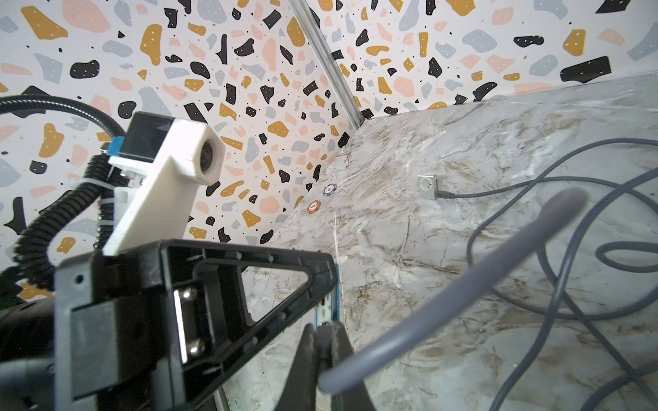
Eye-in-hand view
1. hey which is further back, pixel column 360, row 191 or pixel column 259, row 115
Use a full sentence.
Depth comparison of pixel column 360, row 191 and pixel column 259, row 115: the farther is pixel column 259, row 115.
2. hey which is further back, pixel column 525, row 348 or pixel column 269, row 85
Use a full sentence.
Depth comparison of pixel column 525, row 348 and pixel column 269, row 85: the farther is pixel column 269, row 85.
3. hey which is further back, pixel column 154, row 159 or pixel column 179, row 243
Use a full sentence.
Depth comparison of pixel column 154, row 159 and pixel column 179, row 243: the farther is pixel column 154, row 159.
